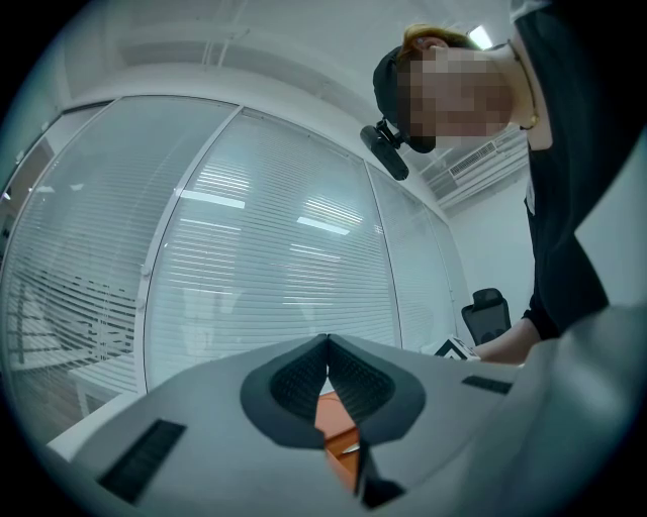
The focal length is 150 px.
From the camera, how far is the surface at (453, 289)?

I'd estimate 147.2 centimeters.

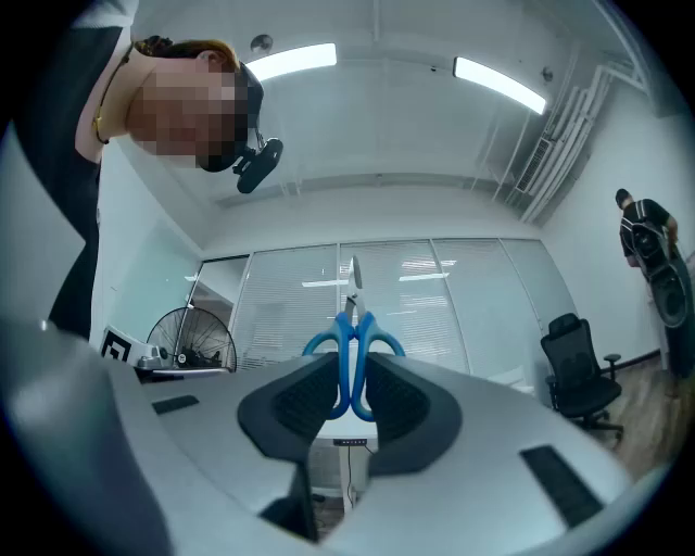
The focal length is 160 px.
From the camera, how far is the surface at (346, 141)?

I'd estimate 177.1 centimeters.

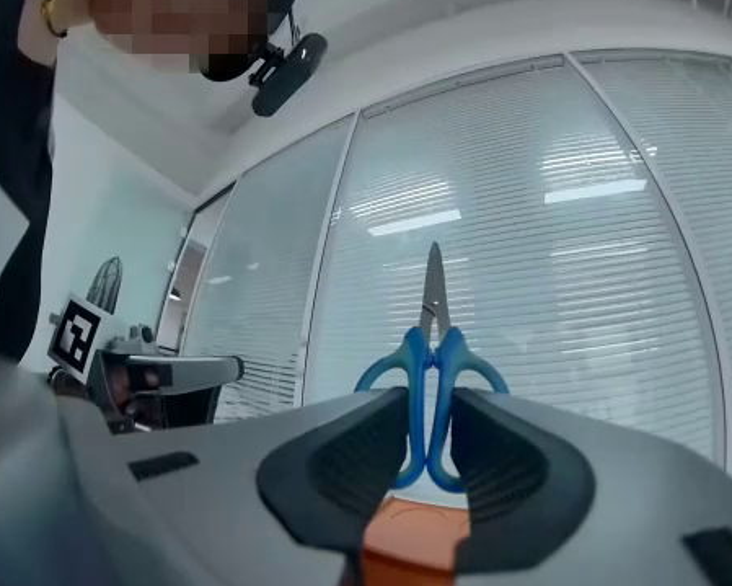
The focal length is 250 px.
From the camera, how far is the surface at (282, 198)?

I'd estimate 125.1 centimeters.

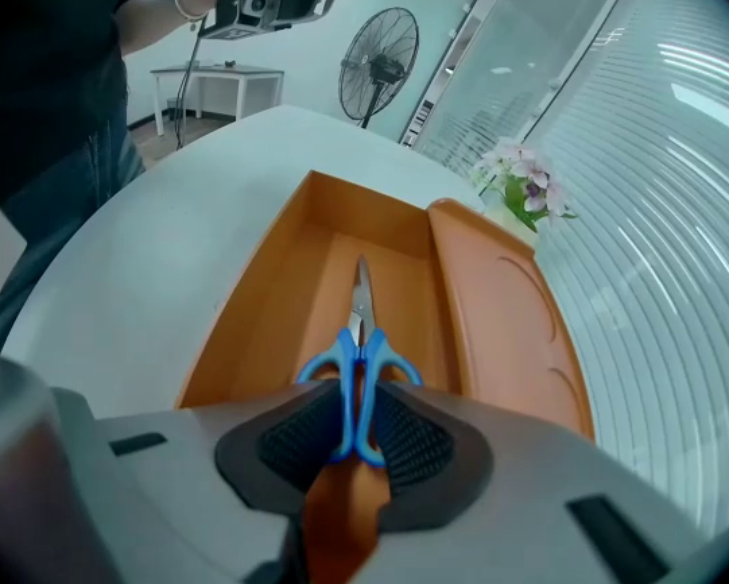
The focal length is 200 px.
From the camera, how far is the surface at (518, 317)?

I'd estimate 14.6 centimeters.

